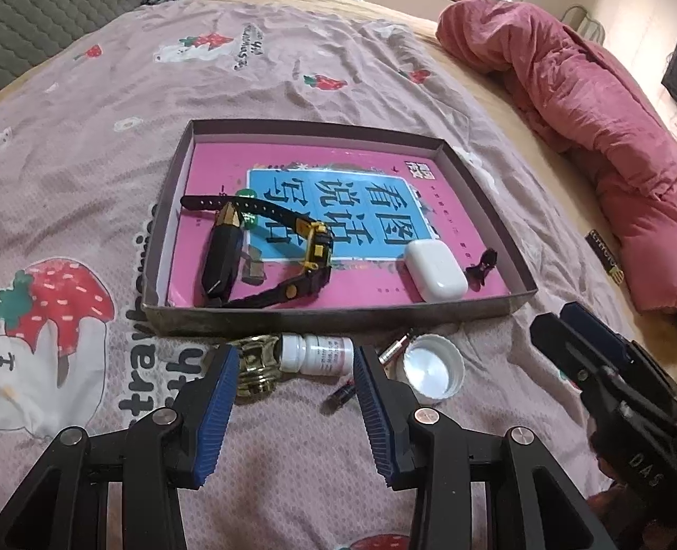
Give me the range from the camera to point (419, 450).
0.072 m
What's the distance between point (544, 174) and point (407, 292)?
0.499 m
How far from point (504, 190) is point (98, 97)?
0.603 m
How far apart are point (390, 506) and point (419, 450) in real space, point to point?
0.143 m
